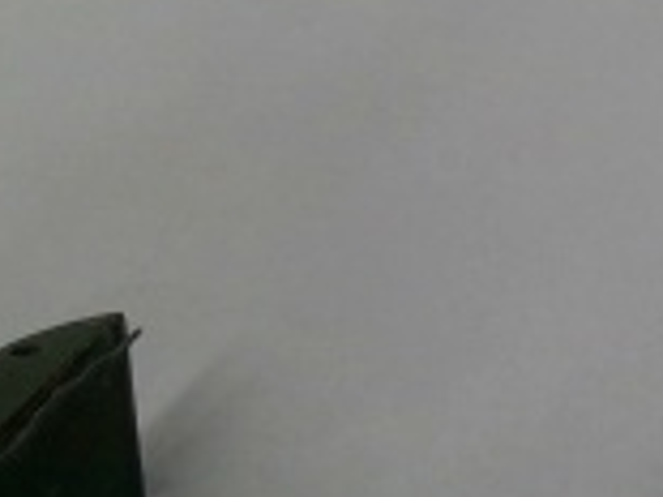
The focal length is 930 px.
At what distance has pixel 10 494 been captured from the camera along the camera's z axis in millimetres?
70

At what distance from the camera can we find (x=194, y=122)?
0.129 m

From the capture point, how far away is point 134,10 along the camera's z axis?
0.141 meters

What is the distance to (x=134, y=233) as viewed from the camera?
0.398 ft

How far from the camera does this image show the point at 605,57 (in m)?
0.128

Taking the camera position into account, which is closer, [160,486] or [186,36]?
[160,486]

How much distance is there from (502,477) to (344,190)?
4.3 centimetres

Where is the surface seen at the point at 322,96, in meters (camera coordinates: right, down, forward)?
(-0.001, -0.021, 0.130)

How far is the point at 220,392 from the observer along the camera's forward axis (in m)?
0.109

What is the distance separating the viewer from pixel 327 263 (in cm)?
11.6

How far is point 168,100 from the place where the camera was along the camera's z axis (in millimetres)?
132

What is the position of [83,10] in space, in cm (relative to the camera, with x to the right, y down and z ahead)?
(-3.5, -3.4, 14.2)

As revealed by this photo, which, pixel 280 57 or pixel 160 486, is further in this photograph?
pixel 280 57

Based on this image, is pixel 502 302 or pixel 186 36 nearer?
pixel 502 302

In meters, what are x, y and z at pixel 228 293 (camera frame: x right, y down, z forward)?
(-0.012, 0.006, 0.115)

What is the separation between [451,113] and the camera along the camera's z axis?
0.413 ft

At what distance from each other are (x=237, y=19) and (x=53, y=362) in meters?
0.071

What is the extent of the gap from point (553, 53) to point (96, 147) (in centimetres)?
6.3

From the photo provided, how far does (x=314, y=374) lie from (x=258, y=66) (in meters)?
0.048

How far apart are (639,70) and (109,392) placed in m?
0.083
